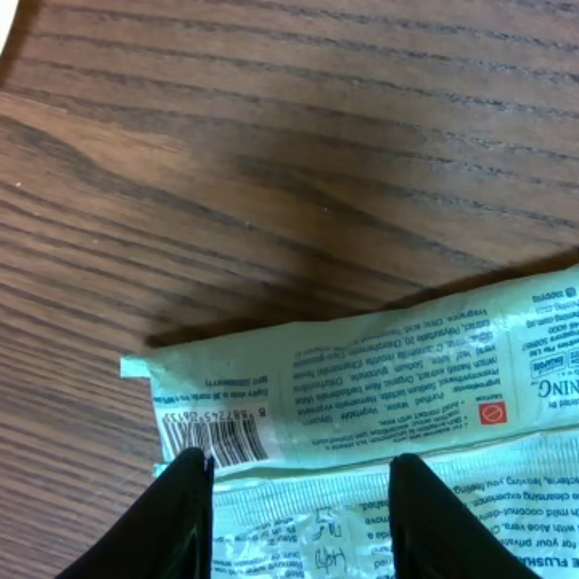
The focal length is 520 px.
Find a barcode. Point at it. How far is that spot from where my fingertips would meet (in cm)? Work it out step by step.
Where the fingertips would meet: pixel (314, 479), depth ≈ 9.5 cm
Barcode: pixel (229, 441), depth ≈ 11.8 cm
Ahead = object depth - fingertip depth = 11.8 - 9.5 = 2.3 cm
Right of the fingertips ≈ -1.9 cm
Down from the fingertips ≈ 0.0 cm
Distance = √(ahead² + right² + down²) = √(2.3² + (-1.9)² + 0.0²) = 3.0 cm
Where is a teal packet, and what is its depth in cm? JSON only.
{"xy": [574, 346], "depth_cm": 10.6}
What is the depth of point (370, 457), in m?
0.114
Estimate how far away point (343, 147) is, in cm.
11.9
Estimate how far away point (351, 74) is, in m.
0.116
